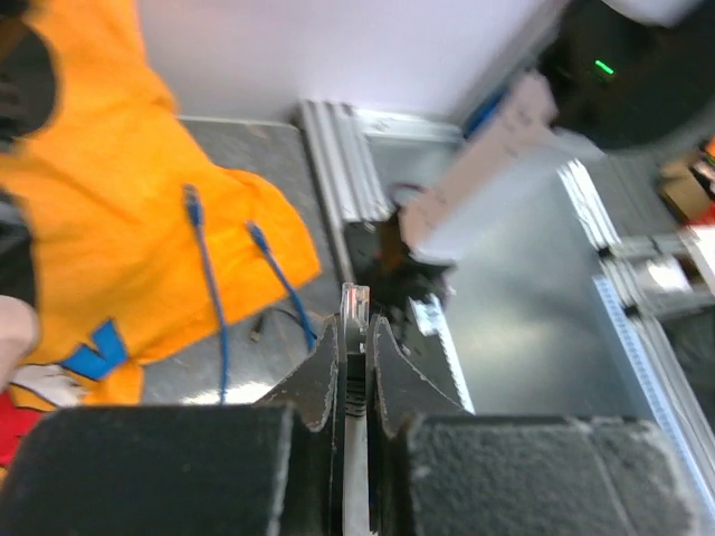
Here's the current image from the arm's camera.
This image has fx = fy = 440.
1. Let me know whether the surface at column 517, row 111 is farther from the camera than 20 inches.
No
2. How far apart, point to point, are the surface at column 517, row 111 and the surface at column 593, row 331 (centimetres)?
Around 52.9 centimetres
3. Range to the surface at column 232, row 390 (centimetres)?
Around 45.2 centimetres
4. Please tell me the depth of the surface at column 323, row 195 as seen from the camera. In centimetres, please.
Around 60.3 centimetres
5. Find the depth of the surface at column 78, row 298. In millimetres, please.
Around 336 millimetres
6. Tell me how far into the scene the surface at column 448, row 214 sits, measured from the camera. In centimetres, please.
Around 37.9 centimetres
